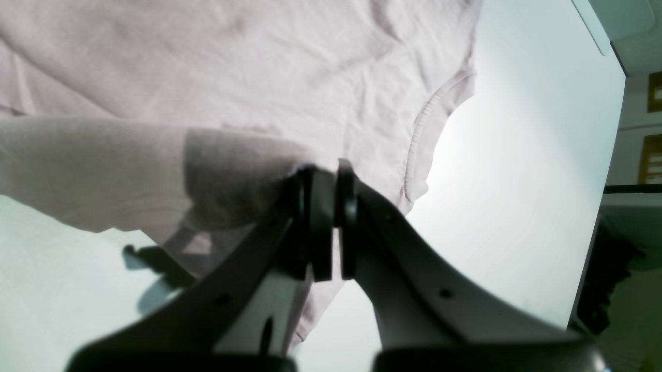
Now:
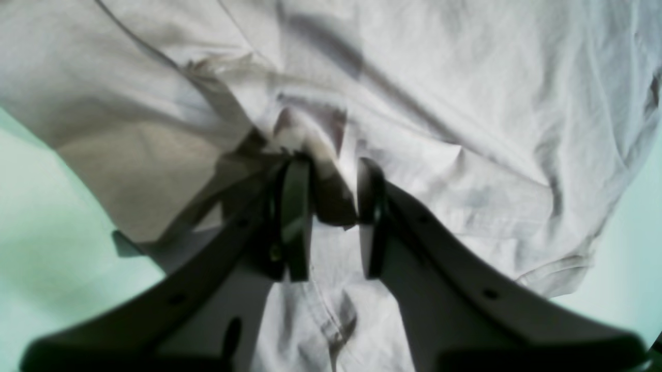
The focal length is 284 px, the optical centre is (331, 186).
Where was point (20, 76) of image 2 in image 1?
out of view
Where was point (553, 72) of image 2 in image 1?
out of view
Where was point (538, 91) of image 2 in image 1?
out of view
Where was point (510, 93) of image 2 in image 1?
out of view
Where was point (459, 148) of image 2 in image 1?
out of view
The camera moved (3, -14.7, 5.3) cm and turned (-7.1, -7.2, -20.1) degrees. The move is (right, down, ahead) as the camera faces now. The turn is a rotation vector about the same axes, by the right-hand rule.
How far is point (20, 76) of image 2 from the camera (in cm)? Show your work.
Same point in image 1: out of view, so can't triangulate
Estimated depth ≈ 8.1 cm
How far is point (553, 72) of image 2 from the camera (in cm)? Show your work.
Same point in image 1: out of view, so can't triangulate
Estimated depth ≈ 14.7 cm
